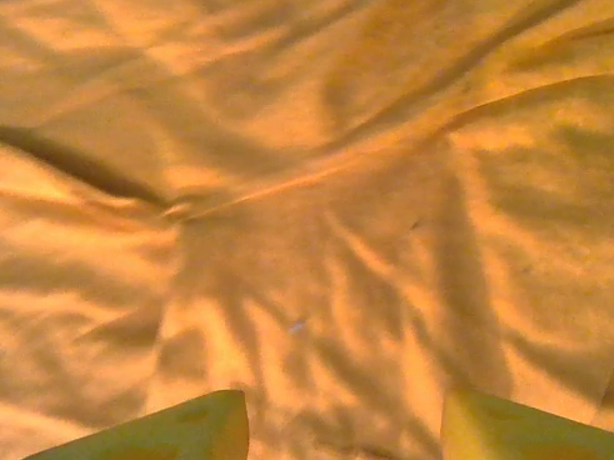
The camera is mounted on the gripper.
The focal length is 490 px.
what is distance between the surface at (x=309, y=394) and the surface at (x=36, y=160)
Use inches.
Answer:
6.7
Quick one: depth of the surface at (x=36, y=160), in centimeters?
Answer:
24.1
